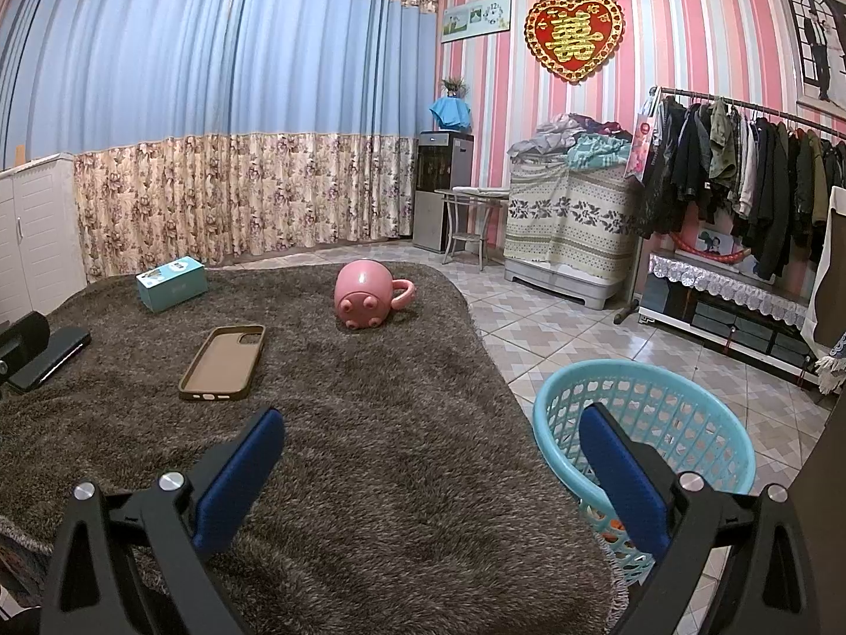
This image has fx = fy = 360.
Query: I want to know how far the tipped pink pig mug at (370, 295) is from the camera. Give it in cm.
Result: 42.7 centimetres
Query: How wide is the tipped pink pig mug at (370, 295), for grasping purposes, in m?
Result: 0.083 metres
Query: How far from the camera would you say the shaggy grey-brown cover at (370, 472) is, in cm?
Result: 23.3 centimetres
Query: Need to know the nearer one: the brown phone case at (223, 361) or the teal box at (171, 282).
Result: the brown phone case
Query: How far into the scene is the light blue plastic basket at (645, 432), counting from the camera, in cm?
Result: 38.5 centimetres
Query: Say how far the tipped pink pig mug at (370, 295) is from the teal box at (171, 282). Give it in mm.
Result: 323 millimetres
